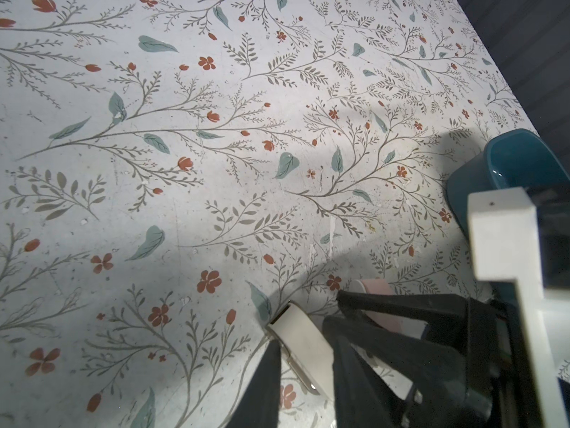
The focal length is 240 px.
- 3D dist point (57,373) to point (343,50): 16.0 inches.
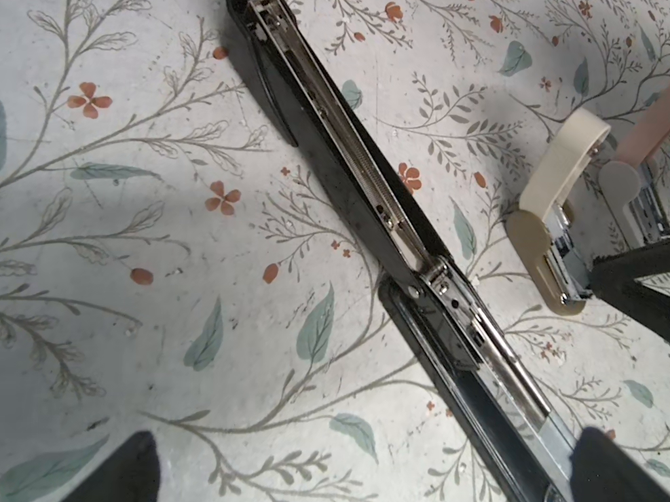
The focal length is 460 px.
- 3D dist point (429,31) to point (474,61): 1.3 inches.
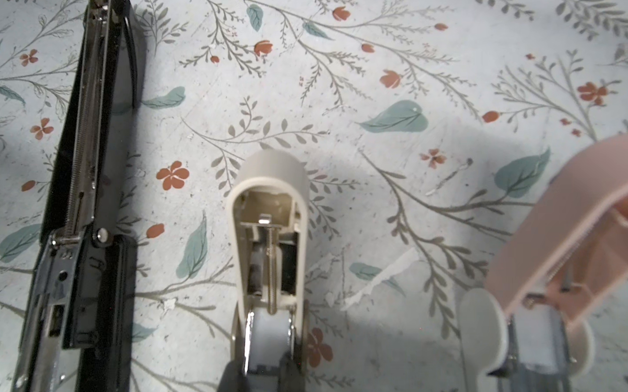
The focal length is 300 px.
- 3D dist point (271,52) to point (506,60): 5.1 inches.
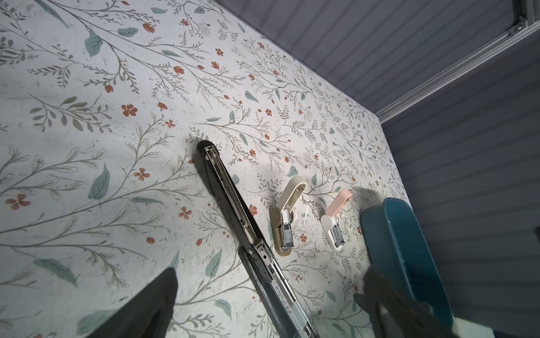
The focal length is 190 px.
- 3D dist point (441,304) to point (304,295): 13.8 inches.
